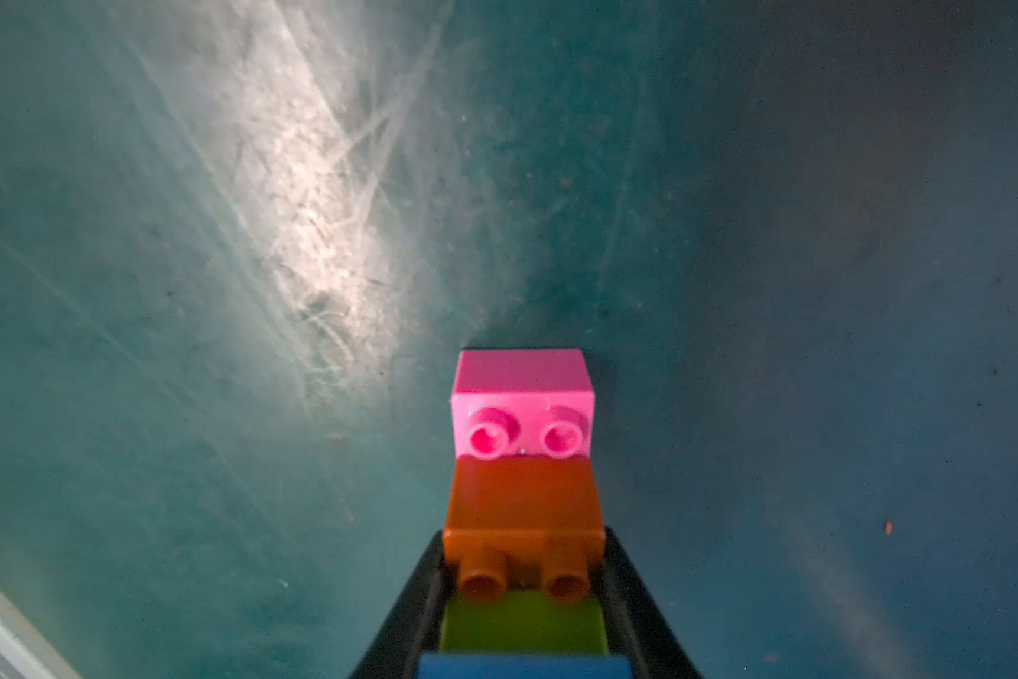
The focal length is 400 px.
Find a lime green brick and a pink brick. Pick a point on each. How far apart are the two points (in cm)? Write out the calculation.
Lime green brick: pixel (521, 624), depth ≈ 7.3 cm
Pink brick: pixel (521, 392), depth ≈ 8.8 cm
Difference in the image plane ≈ 3.8 cm
Depth difference = 8.8 - 7.3 = 1.5 cm
Straight-line distance = sqrt(difference in the image plane^2 + depth difference^2) = sqrt(3.8^2 + 1.5^2) = 4.1 cm
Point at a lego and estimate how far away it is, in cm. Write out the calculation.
Location: (524, 533)
Edge pixels: (444, 529), (604, 529)
Size in the image = 604 - 444 = 160 px
Actual size ≈ 3.1 cm
Distance = focal length * actual size / size in the image = 400 * 3.1 / 160 = 7.8 cm
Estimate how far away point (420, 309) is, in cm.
9.8
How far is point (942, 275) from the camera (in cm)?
9.8
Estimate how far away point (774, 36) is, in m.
0.076
